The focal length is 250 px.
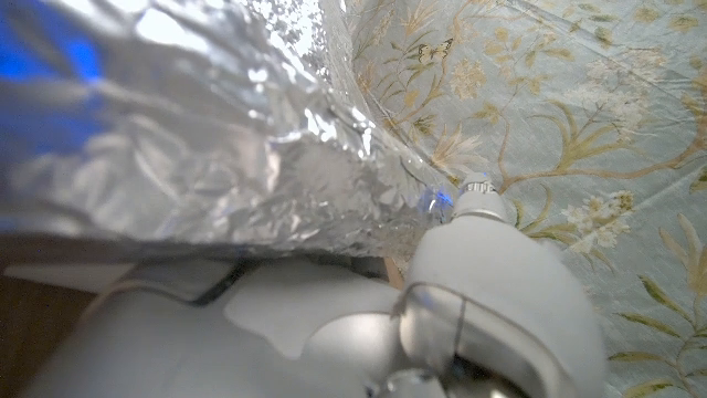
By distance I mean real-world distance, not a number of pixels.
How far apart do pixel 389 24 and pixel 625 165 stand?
61.4 centimetres

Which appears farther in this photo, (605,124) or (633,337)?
(605,124)

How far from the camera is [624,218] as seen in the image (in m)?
0.36

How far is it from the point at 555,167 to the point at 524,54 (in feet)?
0.73

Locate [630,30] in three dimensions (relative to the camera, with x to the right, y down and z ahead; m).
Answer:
(0.459, -0.276, 0.414)

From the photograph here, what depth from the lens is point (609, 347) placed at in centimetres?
34.3

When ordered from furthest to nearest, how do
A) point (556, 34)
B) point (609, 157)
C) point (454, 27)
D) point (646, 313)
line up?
point (454, 27) → point (556, 34) → point (609, 157) → point (646, 313)

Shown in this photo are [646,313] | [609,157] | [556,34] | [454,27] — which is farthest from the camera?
[454,27]

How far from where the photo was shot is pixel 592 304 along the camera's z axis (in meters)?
0.36

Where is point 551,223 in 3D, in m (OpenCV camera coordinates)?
(0.319, 0.025, 0.404)

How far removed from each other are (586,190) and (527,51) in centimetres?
27.3

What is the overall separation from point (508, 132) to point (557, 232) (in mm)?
185

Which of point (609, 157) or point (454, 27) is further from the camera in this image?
point (454, 27)

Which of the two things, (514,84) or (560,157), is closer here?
(560,157)

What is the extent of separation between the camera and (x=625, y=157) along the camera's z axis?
376 mm

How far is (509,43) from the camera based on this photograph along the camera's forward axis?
1.634 feet

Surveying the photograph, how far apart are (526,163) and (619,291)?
216 millimetres

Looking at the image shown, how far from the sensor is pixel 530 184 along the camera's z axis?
0.43 metres

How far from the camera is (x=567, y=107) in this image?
42.5cm

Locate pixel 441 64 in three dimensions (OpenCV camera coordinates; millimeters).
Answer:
(193, -305, 567)

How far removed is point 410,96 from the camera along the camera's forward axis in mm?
601

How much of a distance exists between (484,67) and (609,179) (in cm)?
29.3

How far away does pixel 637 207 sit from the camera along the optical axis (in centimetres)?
35.9
